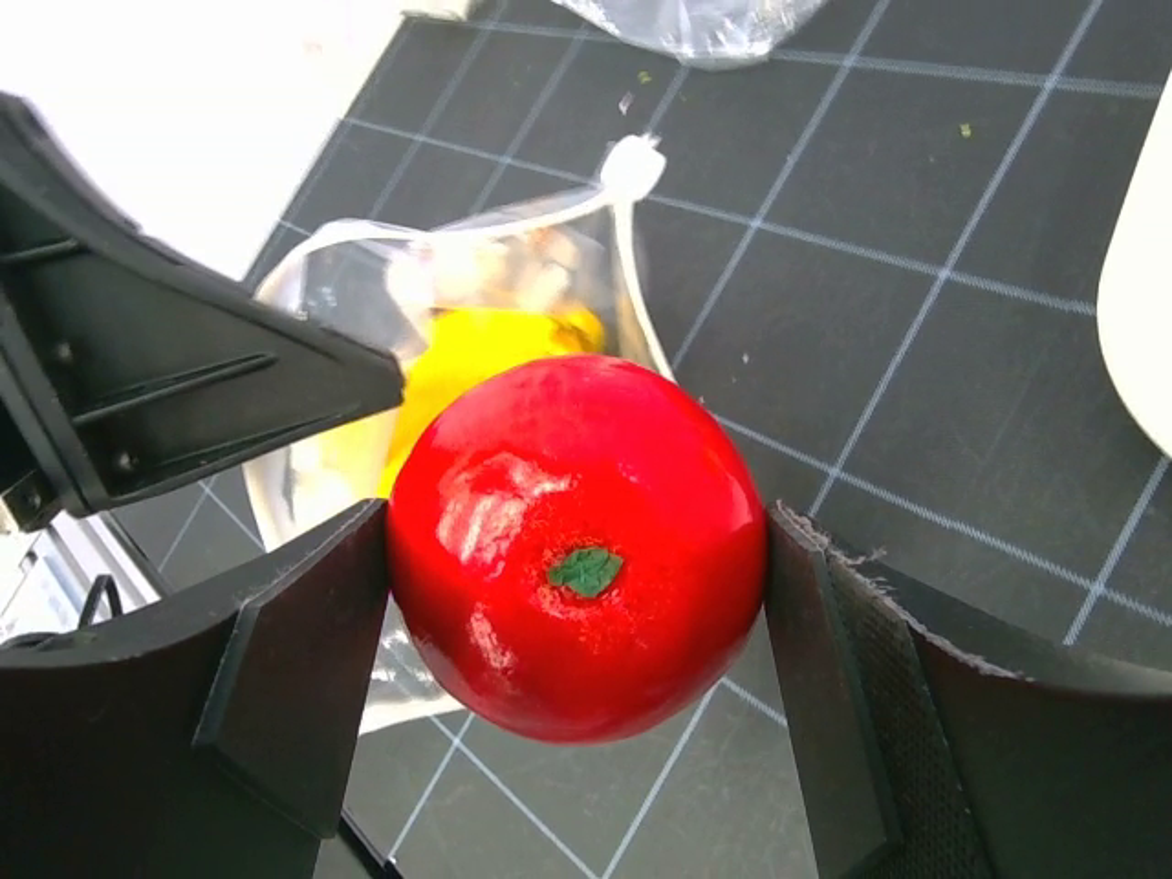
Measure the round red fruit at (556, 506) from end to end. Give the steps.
True size ≈ 6.7 cm
Edges: (493, 380), (662, 719)
Apparent size = √((662 − 493)² + (719 − 380)²) = 379 px
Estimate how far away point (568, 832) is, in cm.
33.5
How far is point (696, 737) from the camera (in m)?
0.32
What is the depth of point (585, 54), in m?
0.51
